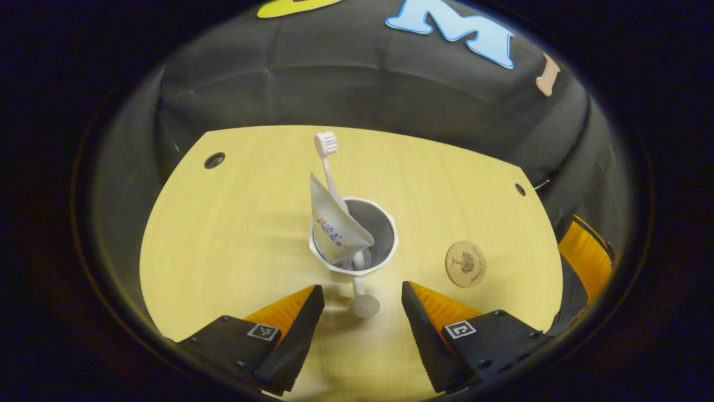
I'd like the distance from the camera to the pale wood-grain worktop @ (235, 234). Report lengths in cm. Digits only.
23.3
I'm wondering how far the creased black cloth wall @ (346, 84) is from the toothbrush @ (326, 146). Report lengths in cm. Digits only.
39.6
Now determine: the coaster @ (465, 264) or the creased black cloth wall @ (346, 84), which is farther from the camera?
creased black cloth wall
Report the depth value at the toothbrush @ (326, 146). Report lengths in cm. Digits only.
11.8
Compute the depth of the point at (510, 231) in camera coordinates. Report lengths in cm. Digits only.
31.1
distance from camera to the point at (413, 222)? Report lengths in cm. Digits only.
29.5
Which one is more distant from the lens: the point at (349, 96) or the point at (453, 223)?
point at (349, 96)
